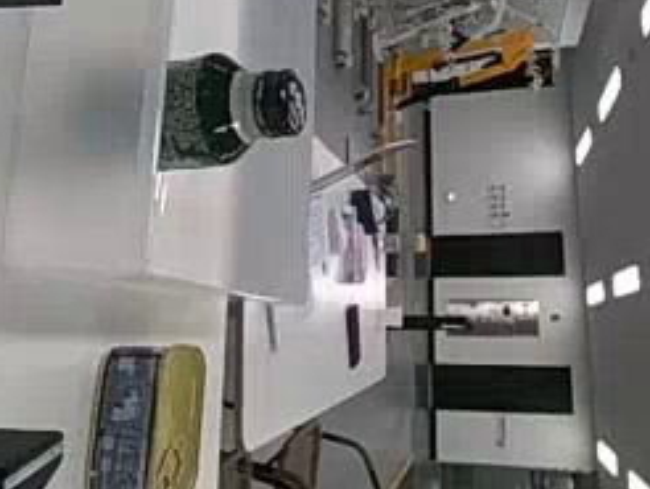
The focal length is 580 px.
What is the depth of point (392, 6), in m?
4.643
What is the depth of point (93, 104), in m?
0.289
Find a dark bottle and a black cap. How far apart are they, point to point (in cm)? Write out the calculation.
Dark bottle: pixel (233, 107), depth ≈ 31.2 cm
Black cap: pixel (281, 91), depth ≈ 31.2 cm
Gap across the image ≈ 2.7 cm
Depth gap = 31.2 − 31.2 = 0.0 cm
Straight-line distance = √(gap across the image² + depth gap²) = √(2.7² + 0.0²) = 2.7 cm
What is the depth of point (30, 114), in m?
0.304
